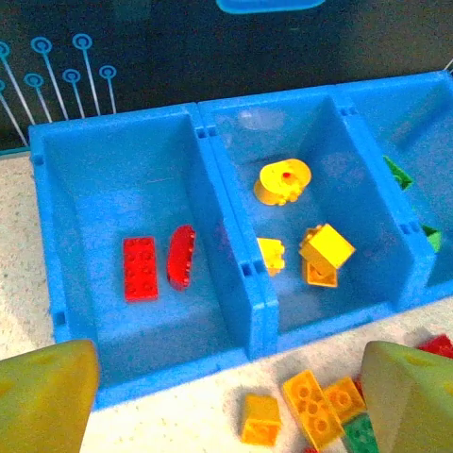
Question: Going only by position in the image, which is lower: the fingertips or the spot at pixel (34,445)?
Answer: the spot at pixel (34,445)

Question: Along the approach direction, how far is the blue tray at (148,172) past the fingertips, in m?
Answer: 0.323 metres

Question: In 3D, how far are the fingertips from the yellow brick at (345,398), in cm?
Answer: 31.4 centimetres

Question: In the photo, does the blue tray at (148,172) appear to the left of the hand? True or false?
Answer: true

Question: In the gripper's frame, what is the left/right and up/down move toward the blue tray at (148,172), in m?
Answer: left: 0.090 metres / down: 0.060 metres

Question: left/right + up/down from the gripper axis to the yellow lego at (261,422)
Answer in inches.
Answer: right: 1.2 inches / down: 9.0 inches

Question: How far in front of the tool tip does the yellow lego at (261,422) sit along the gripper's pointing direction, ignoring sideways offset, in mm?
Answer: 142 millimetres

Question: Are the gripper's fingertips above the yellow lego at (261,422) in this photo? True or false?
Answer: true

